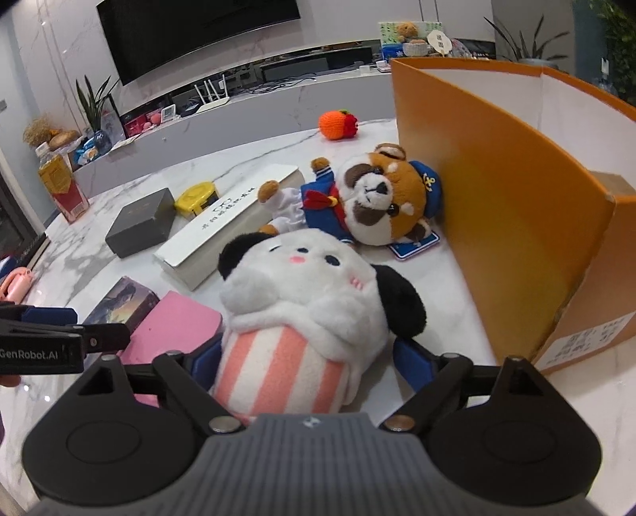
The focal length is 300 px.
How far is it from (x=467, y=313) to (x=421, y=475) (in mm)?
146

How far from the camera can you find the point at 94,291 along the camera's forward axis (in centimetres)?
26.6

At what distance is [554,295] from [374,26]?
1.855 m

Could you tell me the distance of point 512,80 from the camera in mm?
247

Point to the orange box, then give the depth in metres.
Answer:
[497, 191], 0.117 metres

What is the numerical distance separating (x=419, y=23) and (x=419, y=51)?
0.736ft

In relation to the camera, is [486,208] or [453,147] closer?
[486,208]

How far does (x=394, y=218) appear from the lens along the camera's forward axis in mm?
192

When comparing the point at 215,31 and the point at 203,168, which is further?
the point at 215,31

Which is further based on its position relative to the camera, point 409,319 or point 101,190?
point 101,190

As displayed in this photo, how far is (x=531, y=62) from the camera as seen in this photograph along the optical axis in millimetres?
934

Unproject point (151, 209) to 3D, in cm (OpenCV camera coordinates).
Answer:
(-18.0, -6.3, 29.1)

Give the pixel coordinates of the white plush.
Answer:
[302,310]

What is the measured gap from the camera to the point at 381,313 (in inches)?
4.43

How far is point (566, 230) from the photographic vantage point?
0.232 feet

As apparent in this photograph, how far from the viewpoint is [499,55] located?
4.082ft

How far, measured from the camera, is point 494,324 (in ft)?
0.456

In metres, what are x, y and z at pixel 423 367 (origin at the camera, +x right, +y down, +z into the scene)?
(0.038, 0.035, 0.095)

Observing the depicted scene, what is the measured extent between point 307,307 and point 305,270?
0.015 m

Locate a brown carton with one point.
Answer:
(596, 286)
